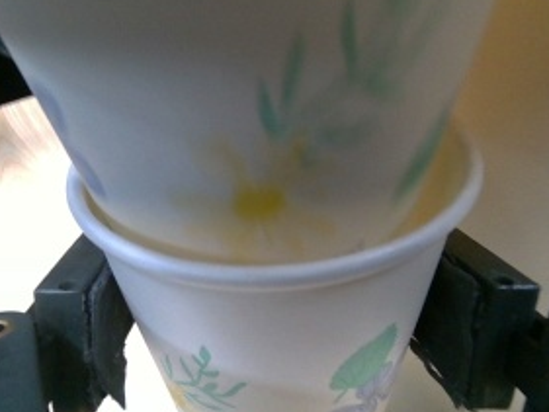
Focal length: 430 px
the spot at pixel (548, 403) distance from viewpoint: 68 mm
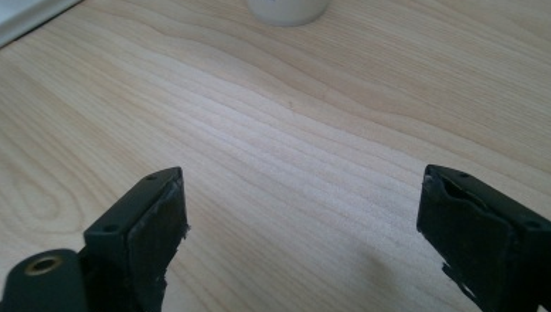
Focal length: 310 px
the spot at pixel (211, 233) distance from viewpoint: 125 mm
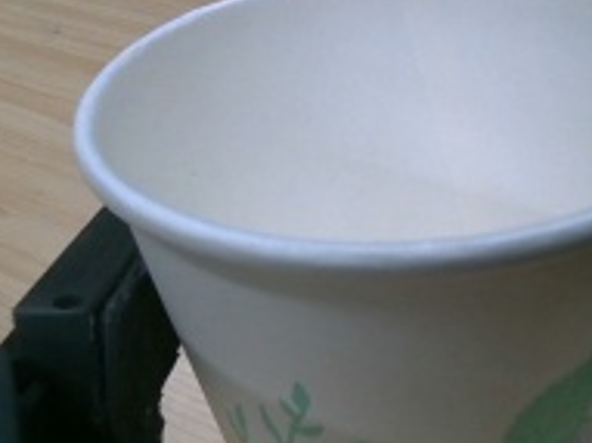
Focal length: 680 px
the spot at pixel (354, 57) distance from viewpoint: 94 mm
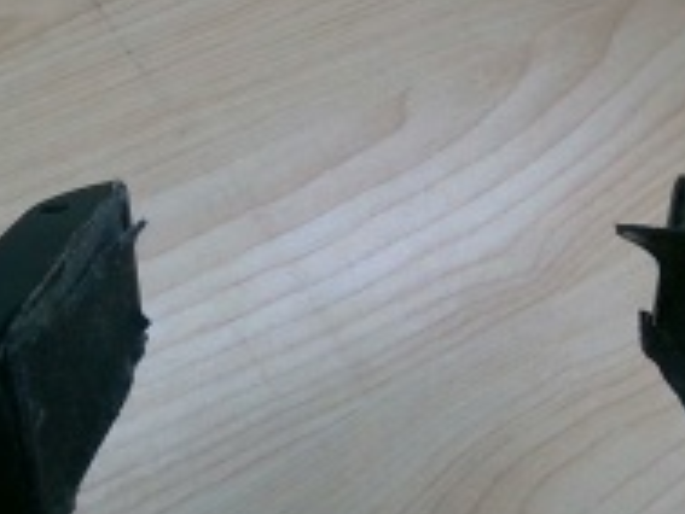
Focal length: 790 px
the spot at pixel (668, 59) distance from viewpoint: 270 mm
